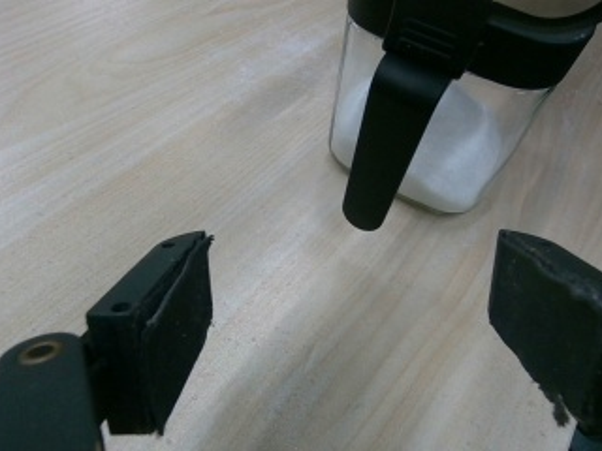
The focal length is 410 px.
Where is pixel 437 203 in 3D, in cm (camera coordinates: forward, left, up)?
(16.8, -5.7, 0.9)

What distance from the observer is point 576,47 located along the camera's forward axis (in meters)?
0.11

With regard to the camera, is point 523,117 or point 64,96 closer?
point 523,117

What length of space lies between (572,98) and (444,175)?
13.8cm

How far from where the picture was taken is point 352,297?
0.15m

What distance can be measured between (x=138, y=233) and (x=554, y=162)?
19.7 cm

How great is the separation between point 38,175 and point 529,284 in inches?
7.16

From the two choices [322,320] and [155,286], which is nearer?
[155,286]

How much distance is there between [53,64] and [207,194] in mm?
121

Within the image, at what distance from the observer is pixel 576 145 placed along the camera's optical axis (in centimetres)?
20.6

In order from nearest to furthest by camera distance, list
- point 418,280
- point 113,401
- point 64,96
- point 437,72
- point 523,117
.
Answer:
1. point 113,401
2. point 437,72
3. point 523,117
4. point 418,280
5. point 64,96

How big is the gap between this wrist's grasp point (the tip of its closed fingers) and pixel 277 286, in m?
0.05

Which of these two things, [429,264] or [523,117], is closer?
[523,117]

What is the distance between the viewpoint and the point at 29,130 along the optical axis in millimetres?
186

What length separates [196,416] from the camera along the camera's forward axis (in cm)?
12.3

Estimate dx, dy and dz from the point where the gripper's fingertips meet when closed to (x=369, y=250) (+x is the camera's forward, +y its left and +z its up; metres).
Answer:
(0.050, -0.012, -0.004)

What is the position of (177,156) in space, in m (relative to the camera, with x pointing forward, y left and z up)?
(0.184, 0.055, 0.031)

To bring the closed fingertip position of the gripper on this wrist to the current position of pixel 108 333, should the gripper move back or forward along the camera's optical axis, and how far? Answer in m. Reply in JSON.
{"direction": "back", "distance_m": 0.047}

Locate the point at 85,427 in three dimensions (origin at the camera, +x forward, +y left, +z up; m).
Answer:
(0.051, 0.026, -0.025)

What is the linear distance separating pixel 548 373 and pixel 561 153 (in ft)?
0.55

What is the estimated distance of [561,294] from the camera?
2.84 inches

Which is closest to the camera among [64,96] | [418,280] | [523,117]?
[523,117]

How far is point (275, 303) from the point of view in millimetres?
147

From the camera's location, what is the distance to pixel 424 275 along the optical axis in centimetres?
15.7

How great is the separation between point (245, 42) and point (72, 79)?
94mm

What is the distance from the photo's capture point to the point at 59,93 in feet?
0.66

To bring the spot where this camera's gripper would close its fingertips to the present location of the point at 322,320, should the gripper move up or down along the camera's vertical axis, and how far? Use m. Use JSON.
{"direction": "down", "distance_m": 0.027}
